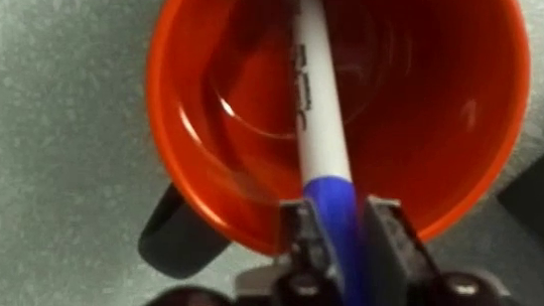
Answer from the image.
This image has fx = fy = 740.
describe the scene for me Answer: Looking down into an orange-red mug with a dark handle, sitting on a speckled grey-green surface. A white and blue marker is at the gripper jaws, with its white end over or inside the mug. A dark object is partly visible at the right edge.
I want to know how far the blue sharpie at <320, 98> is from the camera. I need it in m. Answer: 0.189 m
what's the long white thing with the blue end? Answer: It's a marker pen with a blue cap or end.
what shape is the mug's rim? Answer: Round, roughly a circle
